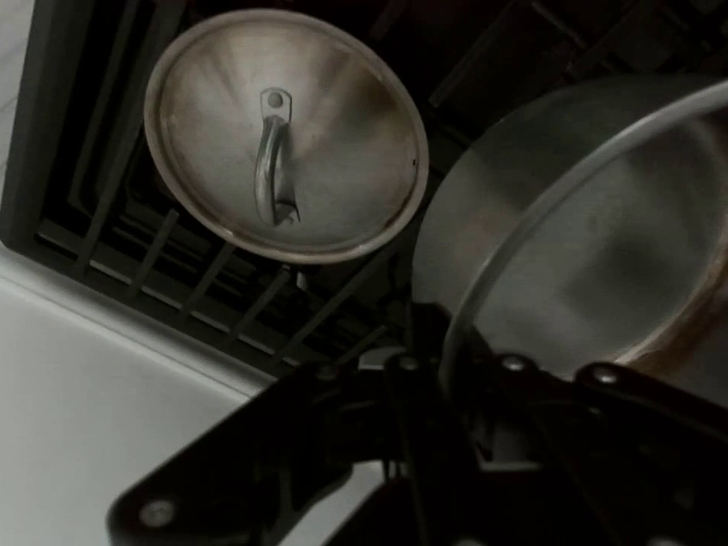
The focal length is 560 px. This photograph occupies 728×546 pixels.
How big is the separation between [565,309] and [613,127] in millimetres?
126

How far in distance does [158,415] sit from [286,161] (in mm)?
359

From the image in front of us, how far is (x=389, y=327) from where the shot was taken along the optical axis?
52.3 cm

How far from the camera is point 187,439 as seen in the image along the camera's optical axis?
0.59 meters

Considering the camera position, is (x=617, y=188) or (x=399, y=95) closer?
(x=617, y=188)

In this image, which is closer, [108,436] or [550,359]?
[550,359]

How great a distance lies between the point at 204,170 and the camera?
0.39 metres

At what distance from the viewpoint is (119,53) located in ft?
1.17

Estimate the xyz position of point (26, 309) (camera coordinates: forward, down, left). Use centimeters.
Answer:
(56.1, 3.8, 35.1)

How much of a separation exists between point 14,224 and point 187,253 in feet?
0.49

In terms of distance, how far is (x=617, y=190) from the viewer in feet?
0.72

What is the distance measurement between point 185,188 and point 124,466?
1.019 ft

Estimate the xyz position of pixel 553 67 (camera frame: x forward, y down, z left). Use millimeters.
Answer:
(326, -118, -108)

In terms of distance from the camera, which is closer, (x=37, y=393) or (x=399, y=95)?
(x=399, y=95)

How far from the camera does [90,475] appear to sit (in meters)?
0.53

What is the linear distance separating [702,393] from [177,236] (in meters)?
0.39

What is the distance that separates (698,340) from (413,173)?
19.8 cm

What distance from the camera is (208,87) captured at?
34.4cm

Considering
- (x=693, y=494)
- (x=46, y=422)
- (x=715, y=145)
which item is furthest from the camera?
(x=46, y=422)

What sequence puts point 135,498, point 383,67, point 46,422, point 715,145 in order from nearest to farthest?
point 135,498
point 715,145
point 383,67
point 46,422

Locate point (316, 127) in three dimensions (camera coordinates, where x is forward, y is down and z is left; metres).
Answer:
(0.353, -0.093, 0.030)

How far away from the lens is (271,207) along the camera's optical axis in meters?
0.38

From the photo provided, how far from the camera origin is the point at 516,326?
0.24 metres
